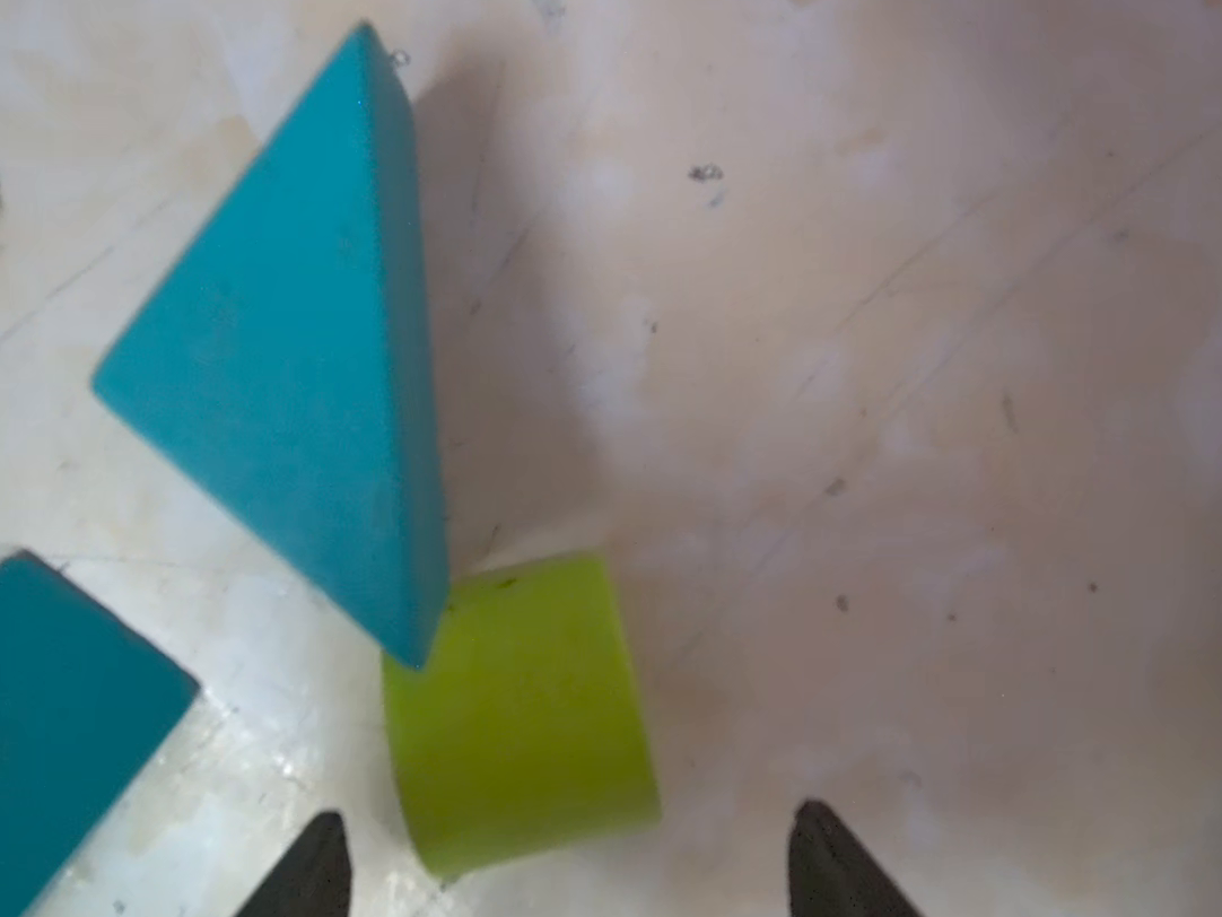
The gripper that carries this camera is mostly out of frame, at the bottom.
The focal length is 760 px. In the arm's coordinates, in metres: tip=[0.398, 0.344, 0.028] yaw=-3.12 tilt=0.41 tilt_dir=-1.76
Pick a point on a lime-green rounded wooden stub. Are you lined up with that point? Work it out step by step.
Lime-green rounded wooden stub: pixel (524, 708)
Going straight down, the gripper lands at: (561, 870)
Error right in the picture ≈ -0.006 m
Error up in the picture ≈ 0.021 m
Picture right, in the arm's axes = (cos(yaw), sin(yaw)) = (cos(-3.12), sin(-3.12)) = (-1.000, -0.022)
Picture up, in the arm's axes = (-sin(yaw), cos(yaw)) = (0.022, -1.000)
Move = error right × picture right + error up × picture up = -0.006 × (-1.000, -0.022) + 0.021 × (0.022, -1.000) = (0.006, -0.021) m
Goal = tip + move = (0.398, 0.344) + (0.006, -0.021) = (0.404, 0.323) m
Distance to move = √(0.006² + (-0.021)²) = 0.022 m
Lined up (within 0.02 m)? 0.022 ≥ 0.02, so no
